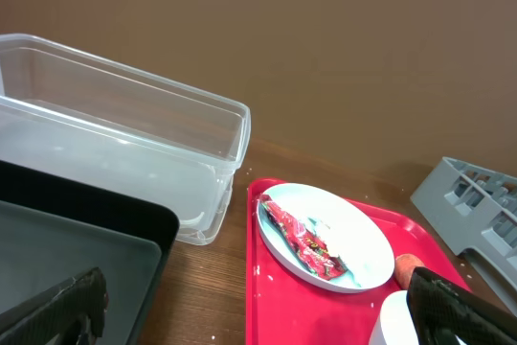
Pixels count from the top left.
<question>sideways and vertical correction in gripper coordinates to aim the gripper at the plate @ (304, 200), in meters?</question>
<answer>Right 0.066 meters / down 0.164 meters.</answer>
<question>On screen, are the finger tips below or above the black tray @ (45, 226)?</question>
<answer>Below.</answer>
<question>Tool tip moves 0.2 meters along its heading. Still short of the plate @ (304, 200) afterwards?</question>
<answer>Yes.</answer>
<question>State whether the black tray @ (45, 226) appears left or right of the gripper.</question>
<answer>Left.</answer>
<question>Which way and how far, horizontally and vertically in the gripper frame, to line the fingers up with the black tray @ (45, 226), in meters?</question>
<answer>Left 0.199 meters / down 0.097 meters.</answer>
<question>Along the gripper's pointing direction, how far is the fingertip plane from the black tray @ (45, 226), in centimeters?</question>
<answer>16.3 centimeters.</answer>
